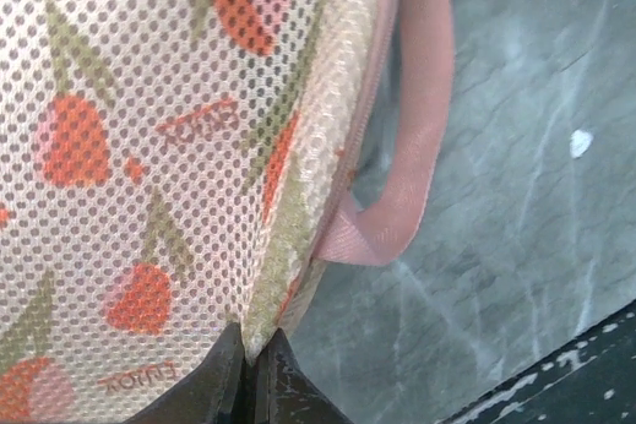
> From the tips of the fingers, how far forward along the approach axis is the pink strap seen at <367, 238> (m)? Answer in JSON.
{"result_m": 0.030}
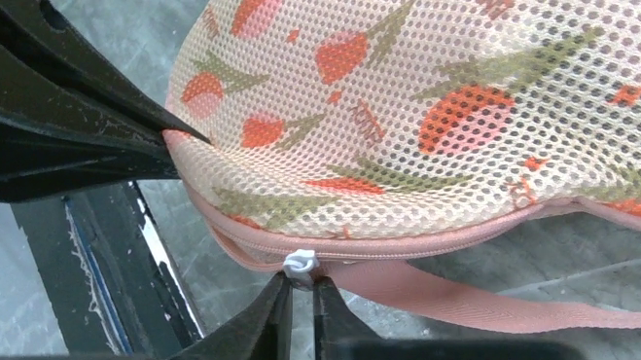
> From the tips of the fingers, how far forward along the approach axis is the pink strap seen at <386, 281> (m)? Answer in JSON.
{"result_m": 0.015}
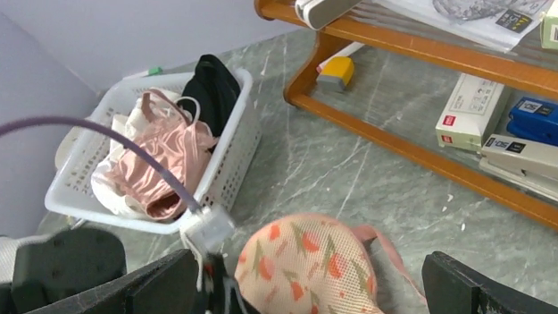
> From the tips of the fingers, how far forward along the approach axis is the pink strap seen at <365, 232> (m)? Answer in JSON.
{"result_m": 0.208}
